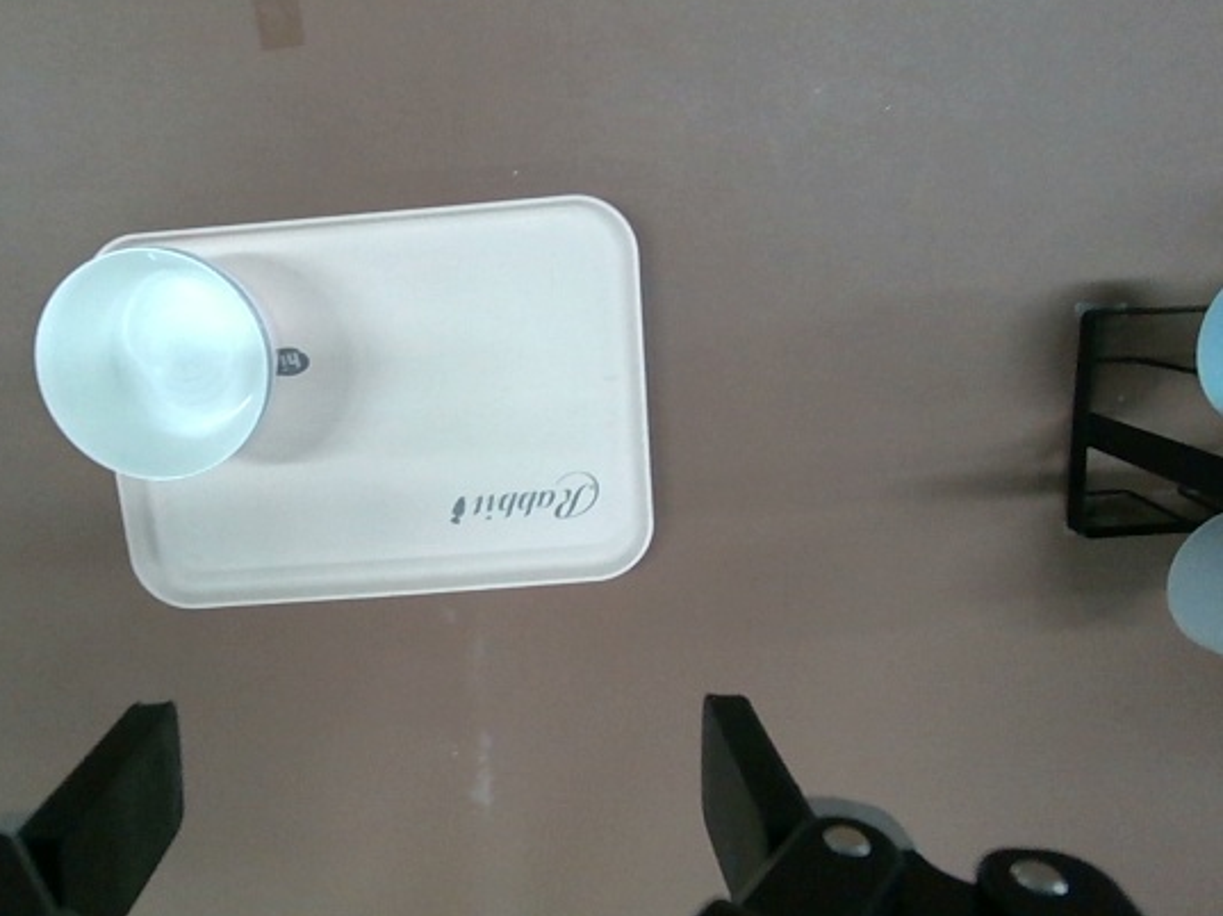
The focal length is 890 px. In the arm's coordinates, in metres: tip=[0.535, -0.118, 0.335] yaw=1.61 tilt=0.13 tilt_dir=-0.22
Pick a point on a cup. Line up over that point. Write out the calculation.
Cup: at (158, 361)
Where the gripper would land: (502, 363)
Gap right in the image ≈ -0.191 m
Gap up in the image ≈ 0.006 m
Image right, in the arm's axes = (cos(yaw), sin(yaw)) = (cos(1.61), sin(1.61)) = (-0.039, 0.999)
Image up, in the arm's axes = (-sin(yaw), cos(yaw)) = (-0.999, -0.039)
Move = gap right * image right + gap up * image up = -0.191 * (-0.039, 0.999) + 0.006 * (-0.999, -0.039) = (0.001, -0.191) m
New position = tip + move = (0.535, -0.118) + (0.001, -0.191) = (0.536, -0.309) m
Distance to move = sqrt(0.001^2 + (-0.191)^2) = 0.191 m
Lined up before the move (within 0.02 m)? 0.191 >= 0.02, so no
